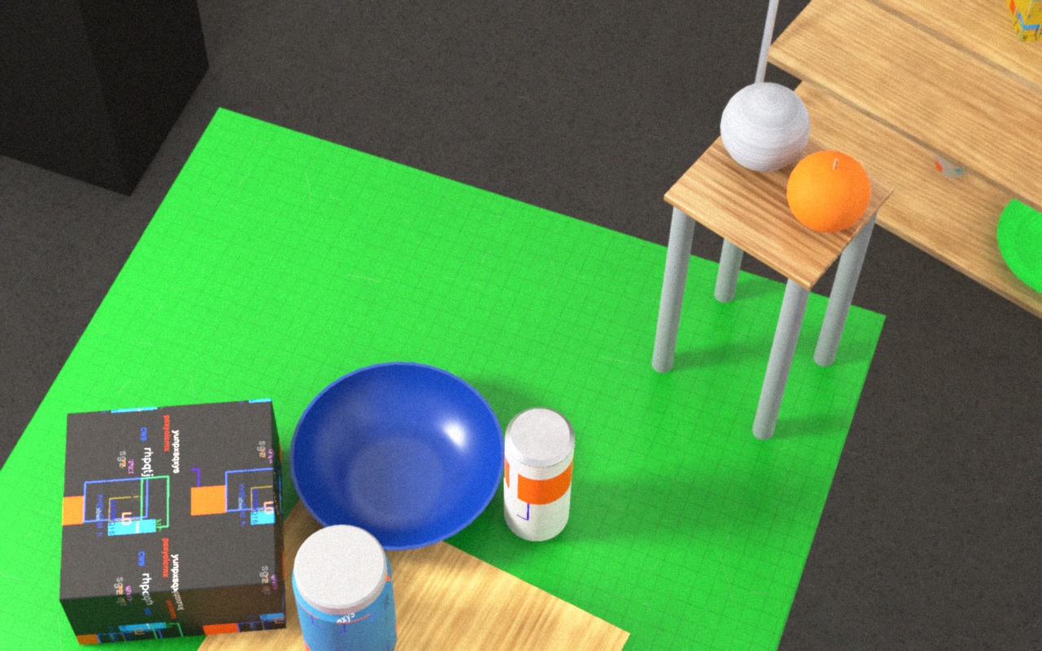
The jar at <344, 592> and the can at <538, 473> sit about 0.18 meters from each other.
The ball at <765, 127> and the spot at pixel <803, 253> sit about 0.10 meters from each other.
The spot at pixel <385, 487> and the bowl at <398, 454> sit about 0.03 meters from each other.
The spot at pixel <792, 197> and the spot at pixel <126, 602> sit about 0.58 meters from each other.
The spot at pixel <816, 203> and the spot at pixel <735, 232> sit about 0.07 meters from each other.
